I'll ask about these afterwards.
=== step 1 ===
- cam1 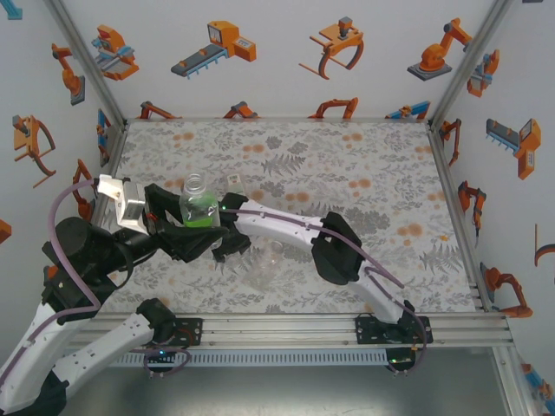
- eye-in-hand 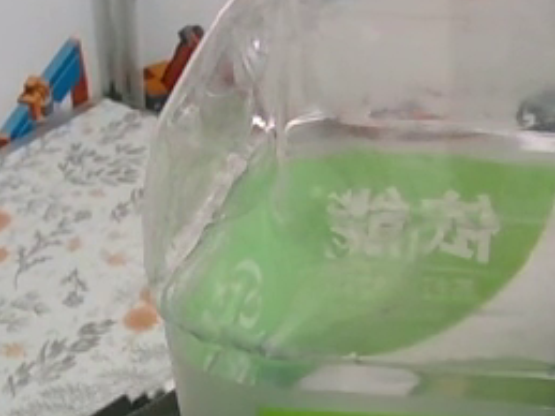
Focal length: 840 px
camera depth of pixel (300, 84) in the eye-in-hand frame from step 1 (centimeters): 7.7
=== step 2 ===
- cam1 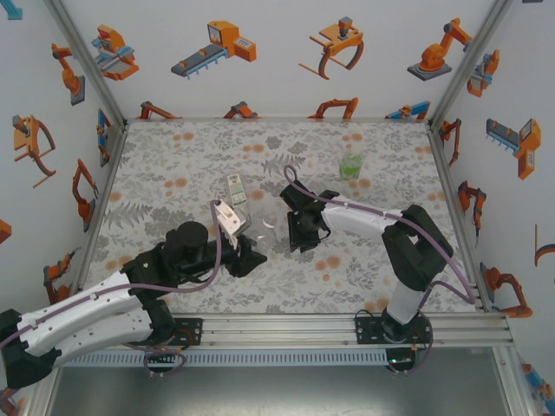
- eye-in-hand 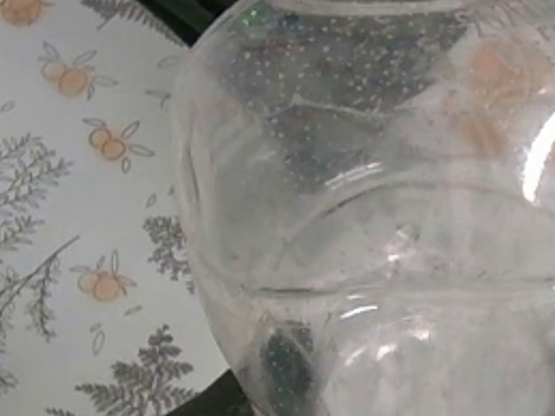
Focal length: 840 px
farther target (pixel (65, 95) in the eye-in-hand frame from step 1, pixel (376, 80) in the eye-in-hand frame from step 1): pixel (65, 95) in the eye-in-hand frame from step 1
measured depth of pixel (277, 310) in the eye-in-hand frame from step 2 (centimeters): 8.3
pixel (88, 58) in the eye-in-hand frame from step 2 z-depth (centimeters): 39.1
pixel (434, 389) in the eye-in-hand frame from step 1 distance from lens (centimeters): 6.8
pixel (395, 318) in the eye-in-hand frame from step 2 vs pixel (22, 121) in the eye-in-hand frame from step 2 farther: pixel (22, 121) in the eye-in-hand frame from step 2
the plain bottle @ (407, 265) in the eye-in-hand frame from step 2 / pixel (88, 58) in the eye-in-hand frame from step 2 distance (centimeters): 33.3
